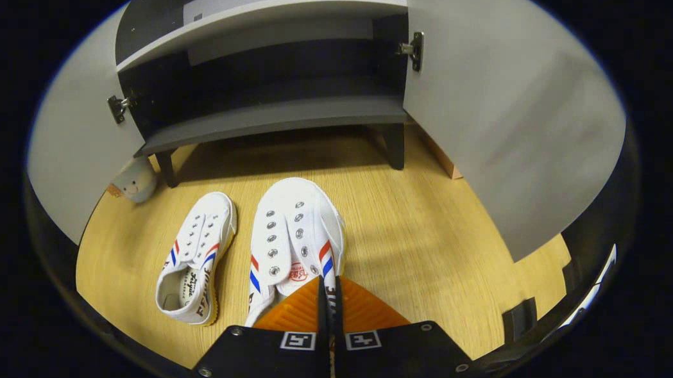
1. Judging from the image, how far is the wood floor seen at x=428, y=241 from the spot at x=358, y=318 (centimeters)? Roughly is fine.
21
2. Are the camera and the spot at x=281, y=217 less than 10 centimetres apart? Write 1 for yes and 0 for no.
0
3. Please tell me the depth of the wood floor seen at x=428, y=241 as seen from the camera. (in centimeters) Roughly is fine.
26
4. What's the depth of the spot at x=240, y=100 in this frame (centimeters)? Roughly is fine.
32
